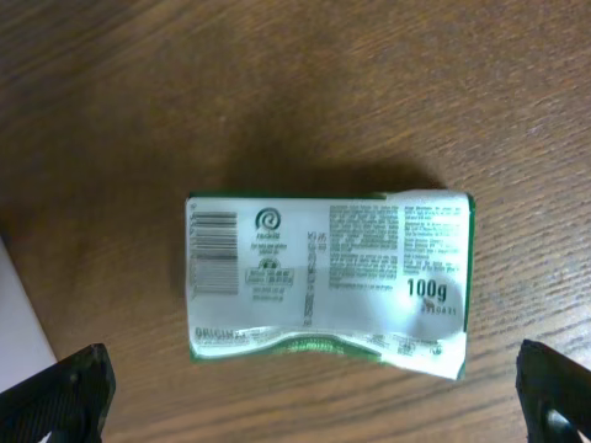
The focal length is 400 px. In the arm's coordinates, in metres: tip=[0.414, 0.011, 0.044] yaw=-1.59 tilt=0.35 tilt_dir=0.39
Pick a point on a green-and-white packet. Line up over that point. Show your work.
Green-and-white packet: at (325, 275)
Spot straight below the gripper: (316, 326)
Error right in the image: about 0.003 m
Error up in the image: about 0.016 m
Image right, in the arm's axes = (cos(yaw), sin(yaw)) = (cos(-1.59), sin(-1.59)) = (-0.019, -1.000)
Image up, in the arm's axes = (-sin(yaw), cos(yaw)) = (1.000, -0.019)
Move = error right * image right + error up * image up = 0.003 * (-0.019, -1.000) + 0.016 * (1.000, -0.019) = (0.016, -0.003) m
Goal = tip + move = (0.414, 0.011) + (0.016, -0.003) = (0.430, 0.008) m
Length of the move = sqrt(0.016^2 + (-0.003)^2) = 0.016 m
Lined up before moving (within 0.02 m)? 0.016 < 0.02, so yes
